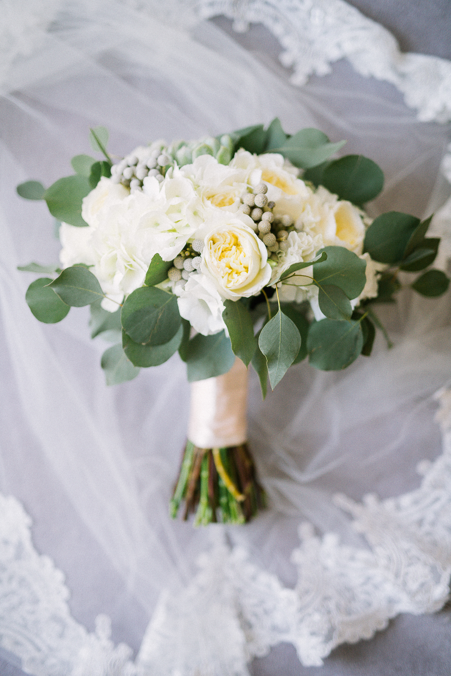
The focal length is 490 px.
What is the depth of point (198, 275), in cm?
42.0
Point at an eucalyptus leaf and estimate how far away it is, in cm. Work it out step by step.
Location: (279, 345)
Endpoints: (273, 388), (281, 312)
Size in pixels = √((281 − 273)² + (388 − 312)²) = 76 px
Real size ≈ 6.5 cm
Depth = focal length × real size ÷ size in pixels = 490 × 6.5 ÷ 76 = 41.9 cm
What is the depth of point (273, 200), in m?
0.442
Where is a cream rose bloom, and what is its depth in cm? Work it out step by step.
Location: (234, 257)
Endpoints: (222, 218), (247, 297)
Size in pixels = √((247 − 222)² + (297 − 218)²) = 83 px
Real size ≈ 6.9 cm
Depth = focal length × real size ÷ size in pixels = 490 × 6.9 ÷ 83 = 40.7 cm
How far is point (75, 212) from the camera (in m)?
0.509
